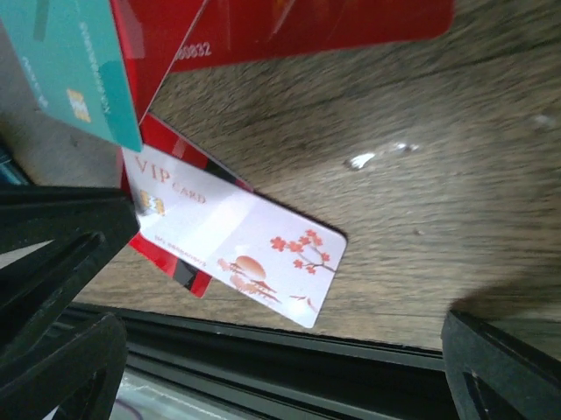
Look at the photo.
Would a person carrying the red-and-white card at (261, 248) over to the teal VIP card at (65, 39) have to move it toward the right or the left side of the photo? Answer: left
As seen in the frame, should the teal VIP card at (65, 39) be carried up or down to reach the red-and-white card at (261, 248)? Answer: down
